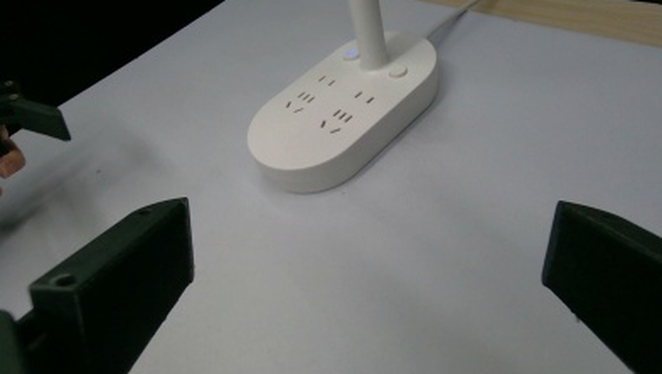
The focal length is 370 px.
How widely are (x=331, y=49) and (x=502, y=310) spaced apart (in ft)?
1.009

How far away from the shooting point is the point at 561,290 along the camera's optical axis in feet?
0.283

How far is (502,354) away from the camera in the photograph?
18.3 centimetres

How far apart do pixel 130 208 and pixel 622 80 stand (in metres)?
0.407

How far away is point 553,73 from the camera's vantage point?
0.289 metres

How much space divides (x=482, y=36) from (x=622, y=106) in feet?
0.458

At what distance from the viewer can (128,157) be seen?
0.371 metres

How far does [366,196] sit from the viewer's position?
0.866ft

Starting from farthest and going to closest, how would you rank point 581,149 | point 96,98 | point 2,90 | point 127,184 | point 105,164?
1. point 96,98
2. point 105,164
3. point 127,184
4. point 2,90
5. point 581,149

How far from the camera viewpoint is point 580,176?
0.751ft

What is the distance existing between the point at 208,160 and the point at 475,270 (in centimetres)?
24.3

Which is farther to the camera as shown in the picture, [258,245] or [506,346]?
[258,245]

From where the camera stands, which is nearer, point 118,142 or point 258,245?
point 258,245

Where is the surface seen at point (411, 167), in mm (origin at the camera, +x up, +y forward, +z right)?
(14, 269, 59)

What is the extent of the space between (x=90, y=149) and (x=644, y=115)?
0.502m

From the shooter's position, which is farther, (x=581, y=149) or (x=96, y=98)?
(x=96, y=98)

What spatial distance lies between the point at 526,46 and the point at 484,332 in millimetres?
253

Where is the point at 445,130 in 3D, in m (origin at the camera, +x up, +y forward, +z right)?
(0.044, 0.282, 0.088)

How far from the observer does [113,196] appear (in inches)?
13.39

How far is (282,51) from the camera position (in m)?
0.419

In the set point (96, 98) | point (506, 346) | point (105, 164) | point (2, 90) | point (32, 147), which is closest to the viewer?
point (506, 346)

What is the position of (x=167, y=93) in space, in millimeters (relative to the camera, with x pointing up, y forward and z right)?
(111, 431, -194)

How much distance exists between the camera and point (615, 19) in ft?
1.066
